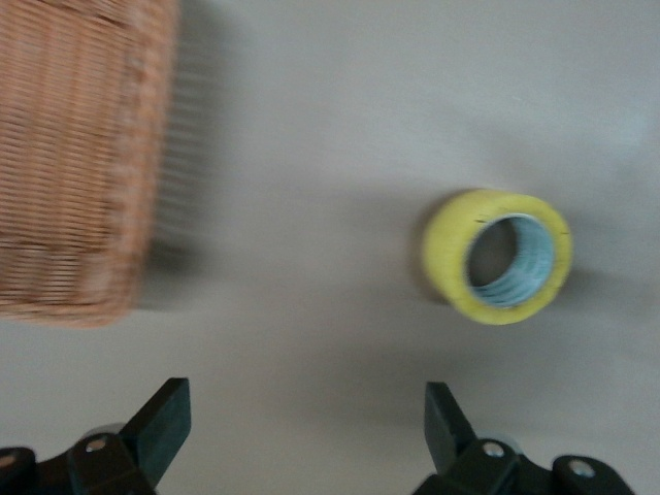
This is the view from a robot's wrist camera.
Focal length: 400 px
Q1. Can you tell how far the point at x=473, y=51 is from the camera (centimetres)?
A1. Somewhere near 32.2 centimetres.

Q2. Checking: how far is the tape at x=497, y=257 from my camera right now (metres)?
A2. Roughly 0.361 metres from the viewpoint.

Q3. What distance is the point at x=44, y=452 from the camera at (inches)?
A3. 13.7 inches from the camera.

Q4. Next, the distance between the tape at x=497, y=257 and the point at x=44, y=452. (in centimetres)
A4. I'd say 43.8 centimetres.

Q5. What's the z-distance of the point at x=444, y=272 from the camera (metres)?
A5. Depth: 0.311 metres.

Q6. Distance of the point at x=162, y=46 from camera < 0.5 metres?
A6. yep

